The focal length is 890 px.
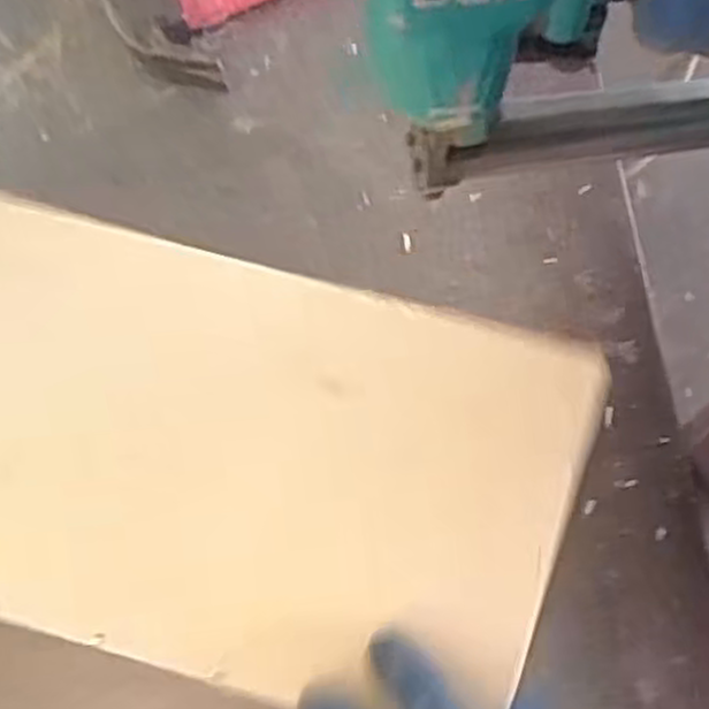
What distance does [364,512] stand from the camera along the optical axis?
1.425 feet

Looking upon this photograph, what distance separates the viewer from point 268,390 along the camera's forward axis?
1.512 feet

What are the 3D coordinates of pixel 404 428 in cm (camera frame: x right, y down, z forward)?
(2.6, 3.8, 44.5)

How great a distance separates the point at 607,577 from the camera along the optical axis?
512 millimetres

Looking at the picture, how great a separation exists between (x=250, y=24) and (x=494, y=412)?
1.264 feet

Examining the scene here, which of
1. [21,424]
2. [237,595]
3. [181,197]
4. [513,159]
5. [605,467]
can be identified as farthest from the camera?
[181,197]

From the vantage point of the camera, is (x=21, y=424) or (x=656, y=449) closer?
(x=21, y=424)

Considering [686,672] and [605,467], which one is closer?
[686,672]

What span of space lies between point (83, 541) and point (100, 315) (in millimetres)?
114

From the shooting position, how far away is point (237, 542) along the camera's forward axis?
17.38 inches

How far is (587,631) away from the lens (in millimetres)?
501

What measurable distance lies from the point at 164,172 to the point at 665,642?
46.0 centimetres

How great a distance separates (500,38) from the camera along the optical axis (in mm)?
316

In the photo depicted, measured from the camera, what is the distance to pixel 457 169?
1.287ft

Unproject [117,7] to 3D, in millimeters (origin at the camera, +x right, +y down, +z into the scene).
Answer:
(-156, -234, 695)

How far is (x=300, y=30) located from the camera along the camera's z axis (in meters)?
0.684

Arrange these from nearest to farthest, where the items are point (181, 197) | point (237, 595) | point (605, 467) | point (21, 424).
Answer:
point (237, 595)
point (21, 424)
point (605, 467)
point (181, 197)

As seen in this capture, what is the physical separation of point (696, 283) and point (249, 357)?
105.3 centimetres

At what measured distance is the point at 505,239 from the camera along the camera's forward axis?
0.605m

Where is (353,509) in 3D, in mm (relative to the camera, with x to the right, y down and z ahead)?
(1, 77, 436)

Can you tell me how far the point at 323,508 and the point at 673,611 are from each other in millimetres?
233

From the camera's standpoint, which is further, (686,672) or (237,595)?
(686,672)

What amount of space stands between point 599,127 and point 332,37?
0.330 m
